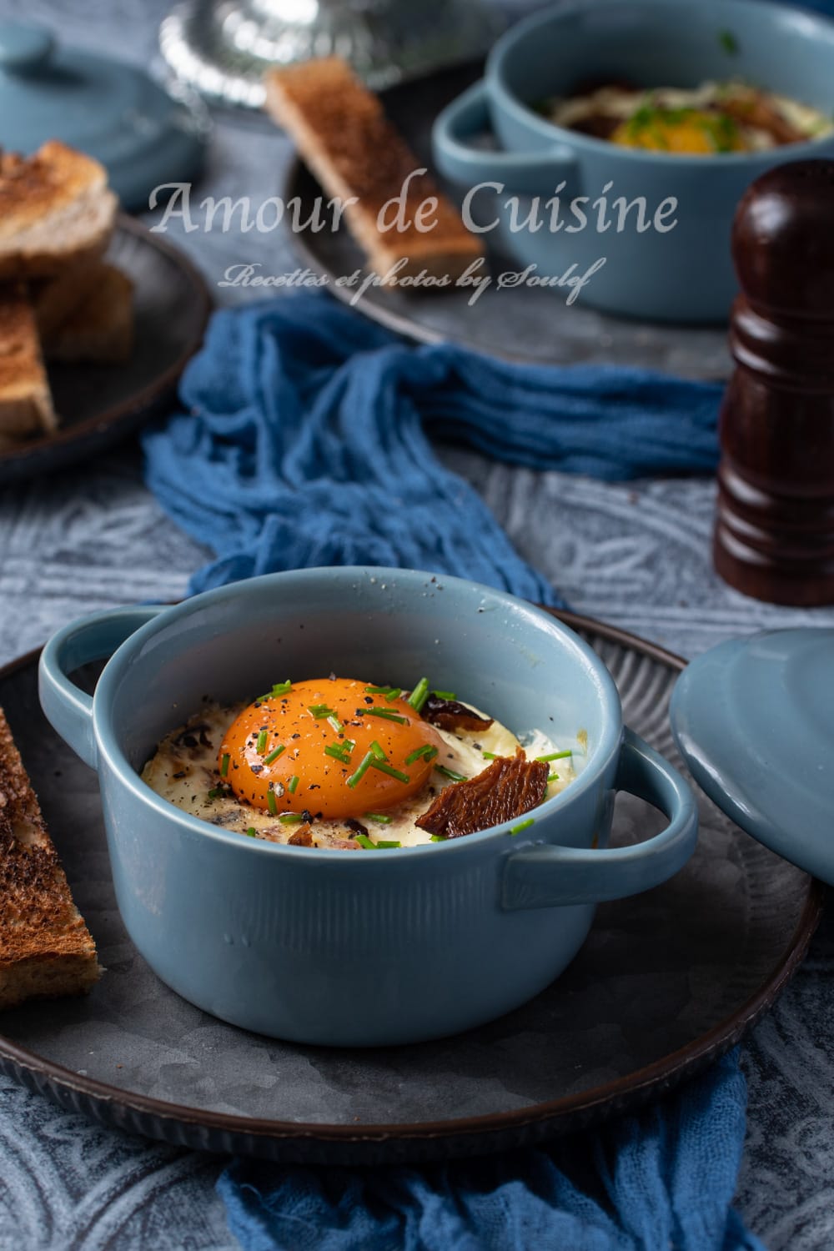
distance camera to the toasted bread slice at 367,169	70.4 cm
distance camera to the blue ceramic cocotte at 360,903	40.7 cm
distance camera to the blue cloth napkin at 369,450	61.8 cm
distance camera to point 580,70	72.3 cm
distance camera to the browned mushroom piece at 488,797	43.7 cm
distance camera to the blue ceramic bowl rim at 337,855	40.2 cm
